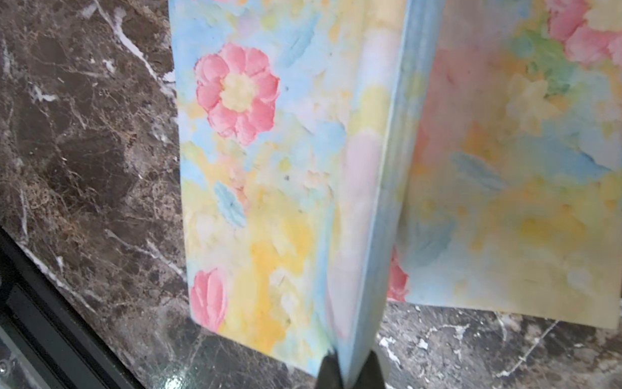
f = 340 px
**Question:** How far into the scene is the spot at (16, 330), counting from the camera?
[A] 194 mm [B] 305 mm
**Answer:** [B]

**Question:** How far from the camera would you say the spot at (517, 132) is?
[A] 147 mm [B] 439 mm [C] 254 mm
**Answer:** [A]

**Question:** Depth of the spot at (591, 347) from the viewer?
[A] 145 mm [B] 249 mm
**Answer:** [A]

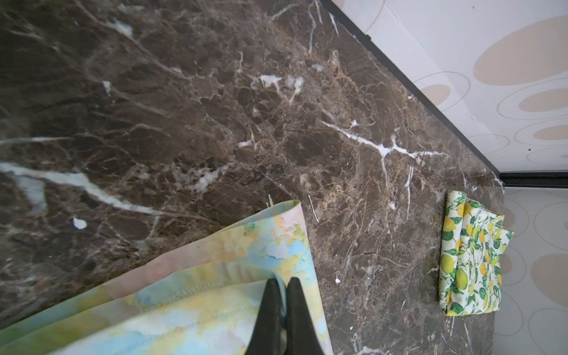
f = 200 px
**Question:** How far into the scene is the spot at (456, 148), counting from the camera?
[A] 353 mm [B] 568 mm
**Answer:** [A]

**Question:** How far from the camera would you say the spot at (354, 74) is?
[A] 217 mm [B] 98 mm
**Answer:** [A]

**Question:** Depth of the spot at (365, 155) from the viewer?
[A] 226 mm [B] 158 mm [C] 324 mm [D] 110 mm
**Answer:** [A]

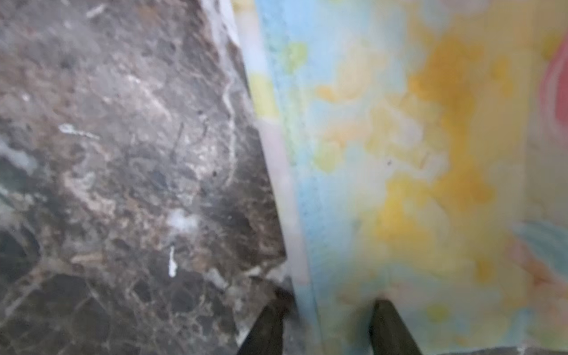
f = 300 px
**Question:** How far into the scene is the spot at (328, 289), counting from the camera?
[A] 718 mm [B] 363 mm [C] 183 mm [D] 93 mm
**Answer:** [D]

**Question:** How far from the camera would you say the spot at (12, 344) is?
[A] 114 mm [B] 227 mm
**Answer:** [A]

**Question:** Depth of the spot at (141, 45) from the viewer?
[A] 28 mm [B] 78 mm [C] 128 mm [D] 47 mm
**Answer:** [B]

